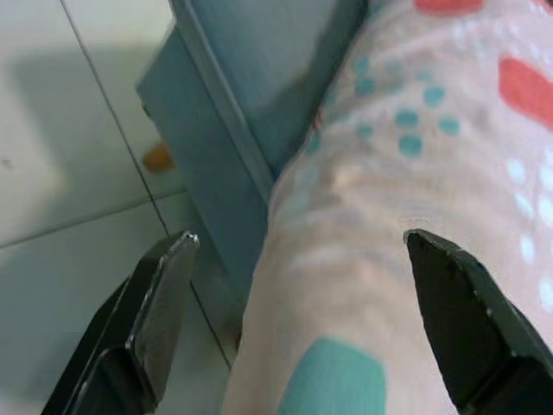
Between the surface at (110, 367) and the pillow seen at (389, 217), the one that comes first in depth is the surface at (110, 367).
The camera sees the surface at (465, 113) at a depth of 0.210 meters.
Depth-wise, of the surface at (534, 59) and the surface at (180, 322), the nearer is the surface at (180, 322).
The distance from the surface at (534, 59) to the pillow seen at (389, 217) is 0.198 meters.
